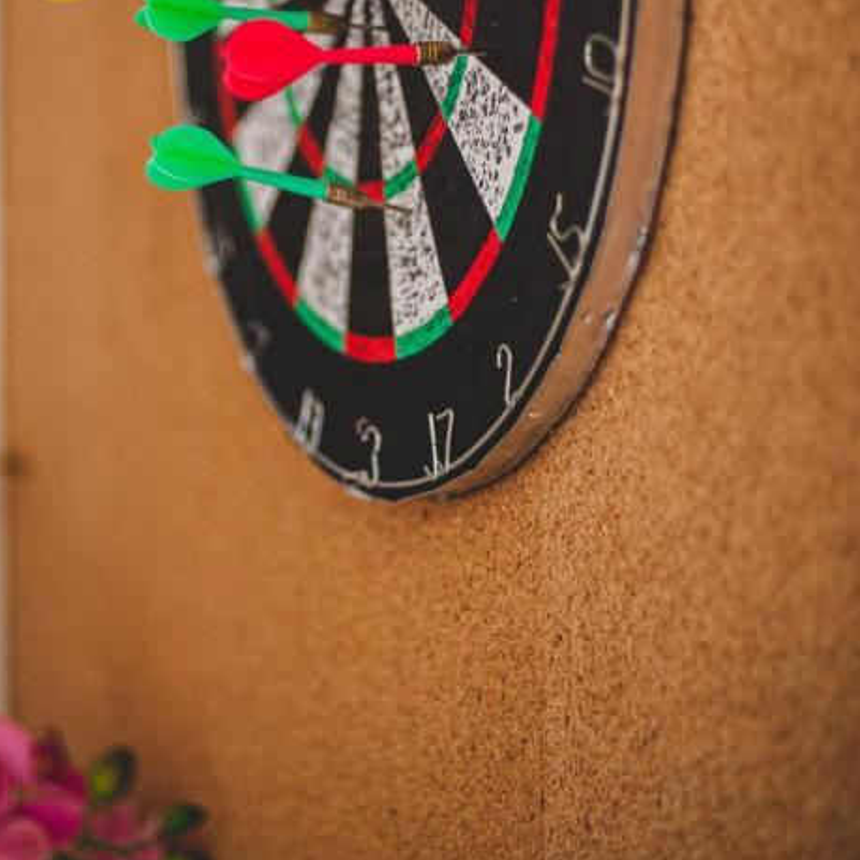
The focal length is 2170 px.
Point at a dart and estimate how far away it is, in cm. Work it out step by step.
Location: (298, 55)
Edges: (225, 60), (478, 53)
Apparent size = √((478 − 225)² + (60 − 53)²) = 253 px
True size ≈ 9.9 cm
Distance from the camera = focal length × true size / apparent size = 2170 × 9.9 / 253 = 84.9 cm
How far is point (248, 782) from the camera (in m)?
1.081
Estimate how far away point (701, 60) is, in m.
0.772
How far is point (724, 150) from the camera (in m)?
0.761
